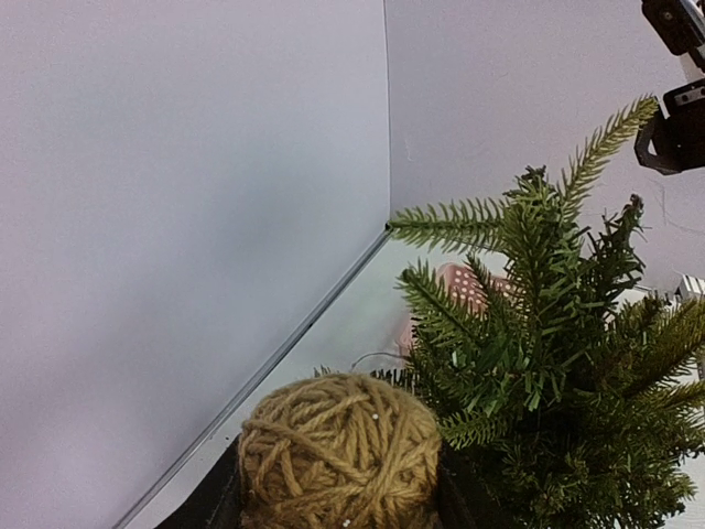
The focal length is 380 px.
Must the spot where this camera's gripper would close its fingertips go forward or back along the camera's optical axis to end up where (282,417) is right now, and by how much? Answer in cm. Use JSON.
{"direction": "back", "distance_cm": 1.8}

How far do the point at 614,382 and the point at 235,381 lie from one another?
511mm

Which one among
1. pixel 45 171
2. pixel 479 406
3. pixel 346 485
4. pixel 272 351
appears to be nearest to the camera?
pixel 346 485

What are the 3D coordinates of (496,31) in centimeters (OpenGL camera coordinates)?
(29.2, 43.0, -58.1)

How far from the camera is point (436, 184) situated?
0.82 m

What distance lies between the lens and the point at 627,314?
0.428ft

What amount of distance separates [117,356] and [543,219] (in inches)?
15.90

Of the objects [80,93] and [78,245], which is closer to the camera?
[80,93]

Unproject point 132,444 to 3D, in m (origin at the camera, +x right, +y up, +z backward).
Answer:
(-0.258, -0.229, -0.375)

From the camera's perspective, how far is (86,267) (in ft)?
0.98

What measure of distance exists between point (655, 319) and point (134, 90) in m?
0.42

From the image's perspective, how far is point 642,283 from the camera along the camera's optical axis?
26.27 inches

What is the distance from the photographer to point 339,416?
73 mm

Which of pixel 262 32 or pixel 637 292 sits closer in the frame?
pixel 262 32

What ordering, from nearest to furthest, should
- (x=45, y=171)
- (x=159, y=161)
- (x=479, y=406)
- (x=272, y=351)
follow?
1. (x=479, y=406)
2. (x=45, y=171)
3. (x=159, y=161)
4. (x=272, y=351)

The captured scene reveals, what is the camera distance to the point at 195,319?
0.44 metres

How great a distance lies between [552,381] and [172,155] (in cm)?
38.2

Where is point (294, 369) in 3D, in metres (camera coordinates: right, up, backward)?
(-0.074, -0.173, -0.565)

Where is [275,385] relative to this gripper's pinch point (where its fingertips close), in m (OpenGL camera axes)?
(-0.099, -0.138, -0.445)

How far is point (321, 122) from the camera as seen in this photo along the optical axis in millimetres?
578

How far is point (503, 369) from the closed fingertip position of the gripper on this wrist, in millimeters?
70

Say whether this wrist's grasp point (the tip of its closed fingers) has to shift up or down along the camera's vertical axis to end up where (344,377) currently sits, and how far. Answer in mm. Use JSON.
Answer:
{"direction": "up", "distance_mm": 25}

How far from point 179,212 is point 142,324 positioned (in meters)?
0.13

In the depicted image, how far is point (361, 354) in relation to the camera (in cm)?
58.2

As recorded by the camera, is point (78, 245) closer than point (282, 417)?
No

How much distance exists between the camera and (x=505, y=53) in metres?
0.60

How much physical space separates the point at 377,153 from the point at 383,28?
27.6 cm
